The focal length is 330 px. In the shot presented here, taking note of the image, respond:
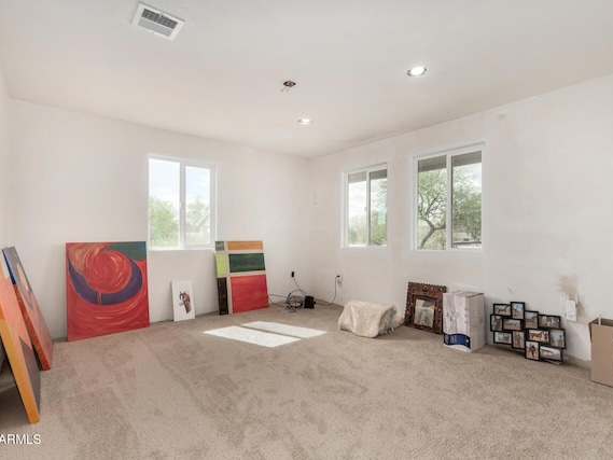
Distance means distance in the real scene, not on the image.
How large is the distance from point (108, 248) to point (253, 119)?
2.36m

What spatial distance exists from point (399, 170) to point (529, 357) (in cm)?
263

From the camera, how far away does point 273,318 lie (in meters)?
4.63

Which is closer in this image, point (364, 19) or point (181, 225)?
point (364, 19)

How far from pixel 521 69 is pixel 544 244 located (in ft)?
5.41

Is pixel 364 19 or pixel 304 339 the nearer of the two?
pixel 364 19

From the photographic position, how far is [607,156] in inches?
112

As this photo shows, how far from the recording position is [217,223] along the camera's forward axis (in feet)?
16.4

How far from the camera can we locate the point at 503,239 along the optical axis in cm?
351

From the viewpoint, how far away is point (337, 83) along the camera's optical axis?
3.04 m

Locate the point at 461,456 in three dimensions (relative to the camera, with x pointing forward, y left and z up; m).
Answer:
(1.73, -0.82, -1.20)

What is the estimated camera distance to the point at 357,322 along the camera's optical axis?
396 centimetres

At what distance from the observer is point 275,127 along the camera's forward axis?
4.30 meters

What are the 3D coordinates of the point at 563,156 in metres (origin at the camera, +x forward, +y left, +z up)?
(3.08, -2.44, 0.69)

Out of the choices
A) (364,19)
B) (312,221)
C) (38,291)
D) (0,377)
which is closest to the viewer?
(364,19)

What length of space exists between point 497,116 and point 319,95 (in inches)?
77.8

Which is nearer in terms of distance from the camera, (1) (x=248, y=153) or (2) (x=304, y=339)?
(2) (x=304, y=339)

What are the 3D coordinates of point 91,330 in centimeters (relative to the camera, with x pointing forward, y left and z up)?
(372, 243, -113)

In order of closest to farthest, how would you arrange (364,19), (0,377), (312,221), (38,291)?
1. (364,19)
2. (0,377)
3. (38,291)
4. (312,221)

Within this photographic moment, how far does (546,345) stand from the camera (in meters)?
3.05

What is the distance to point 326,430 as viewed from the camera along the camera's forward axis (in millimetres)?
1959

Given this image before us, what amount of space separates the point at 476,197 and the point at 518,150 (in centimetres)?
66

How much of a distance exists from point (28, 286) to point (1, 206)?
0.80 metres
